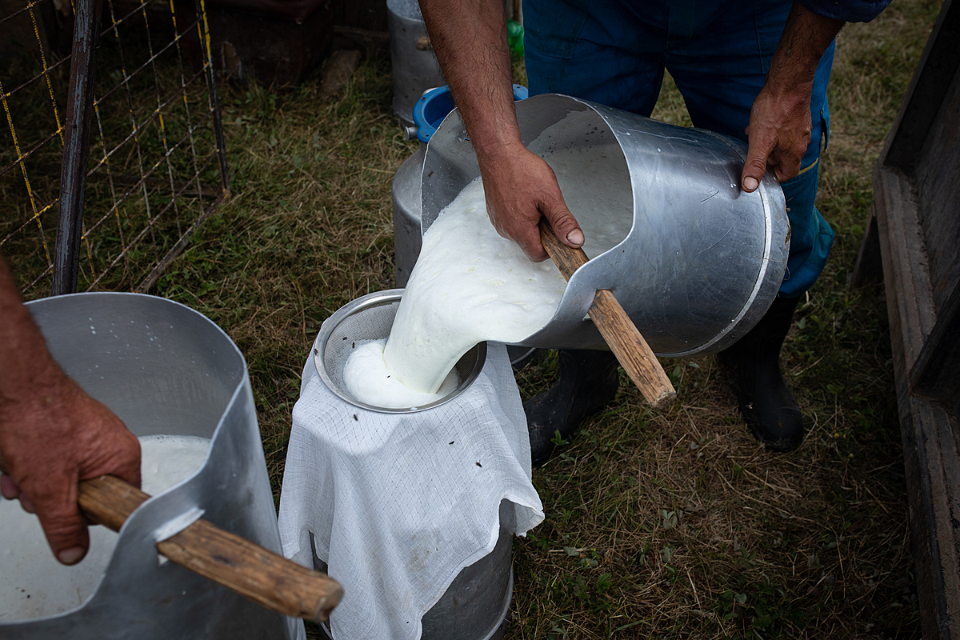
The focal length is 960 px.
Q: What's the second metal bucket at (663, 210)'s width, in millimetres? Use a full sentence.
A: The second metal bucket at (663, 210) is approximately 316 mm in width.
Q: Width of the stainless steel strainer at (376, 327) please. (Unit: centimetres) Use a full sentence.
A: The breadth of the stainless steel strainer at (376, 327) is about 22.7 cm.
